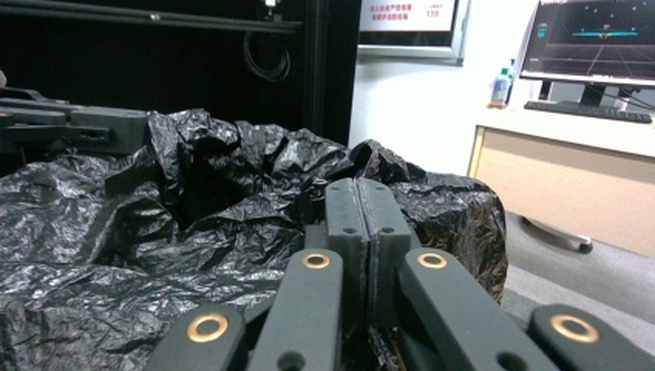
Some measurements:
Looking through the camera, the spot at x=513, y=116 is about 4 ft away.
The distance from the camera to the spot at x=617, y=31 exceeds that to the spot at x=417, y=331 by 4 ft.
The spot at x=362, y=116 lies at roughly 6 ft from the camera.
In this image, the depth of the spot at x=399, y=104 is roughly 5 ft.
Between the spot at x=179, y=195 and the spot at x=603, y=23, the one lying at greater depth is the spot at x=603, y=23.
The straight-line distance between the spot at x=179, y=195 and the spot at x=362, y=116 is 6 ft.
